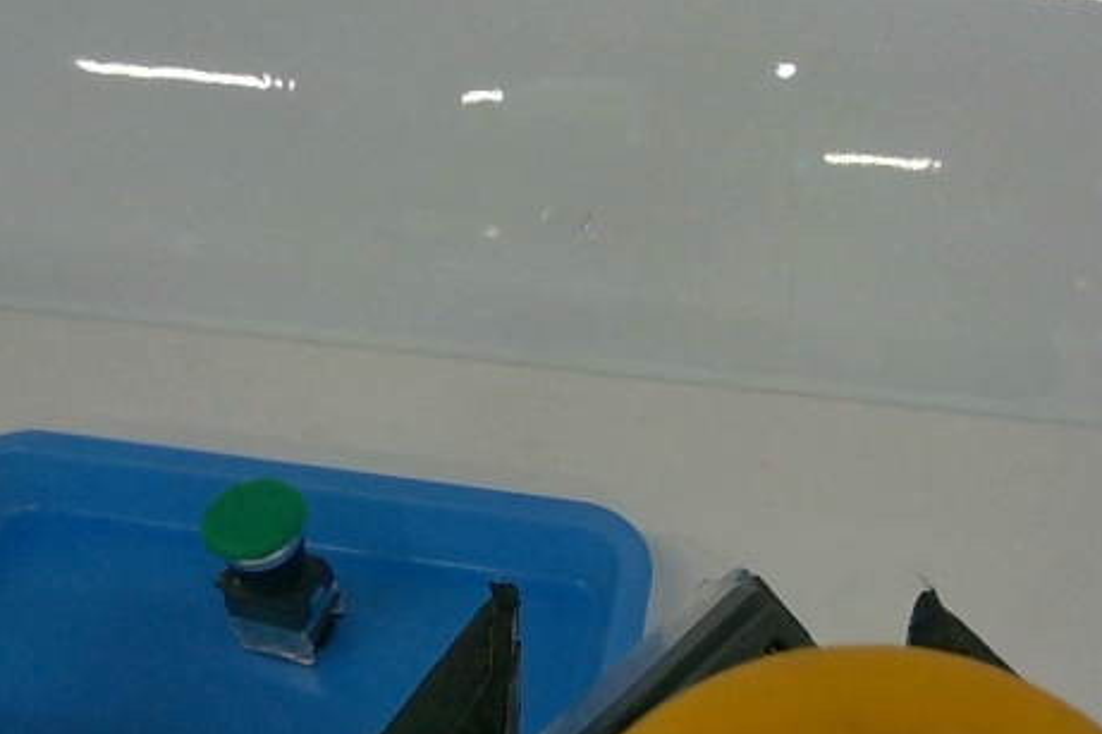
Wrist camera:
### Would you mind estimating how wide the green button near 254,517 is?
1.4in.

